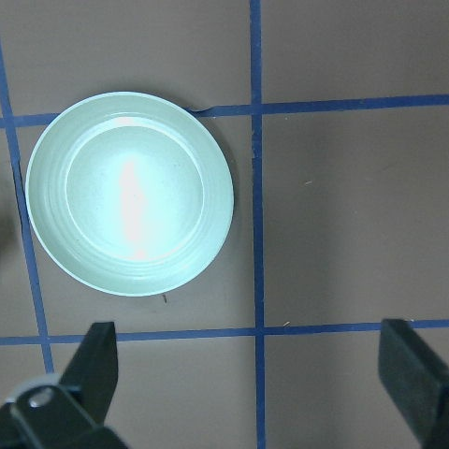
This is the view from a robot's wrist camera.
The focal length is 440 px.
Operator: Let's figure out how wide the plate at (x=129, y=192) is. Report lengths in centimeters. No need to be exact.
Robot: 20 centimeters
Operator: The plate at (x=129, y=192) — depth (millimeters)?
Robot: 432 millimeters
